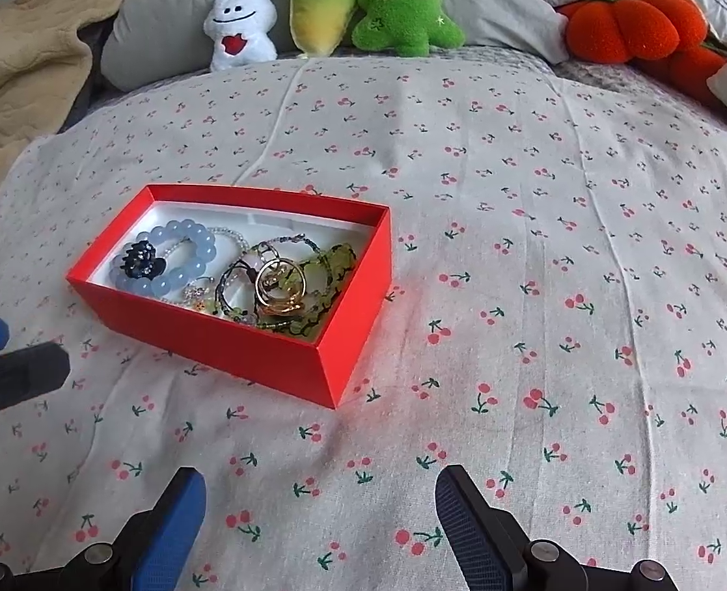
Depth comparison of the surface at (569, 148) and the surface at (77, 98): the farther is the surface at (77, 98).
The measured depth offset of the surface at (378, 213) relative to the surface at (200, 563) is 7 centimeters.
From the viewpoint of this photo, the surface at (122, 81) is 67 centimeters away.
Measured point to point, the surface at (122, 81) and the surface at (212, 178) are 62 centimeters apart.
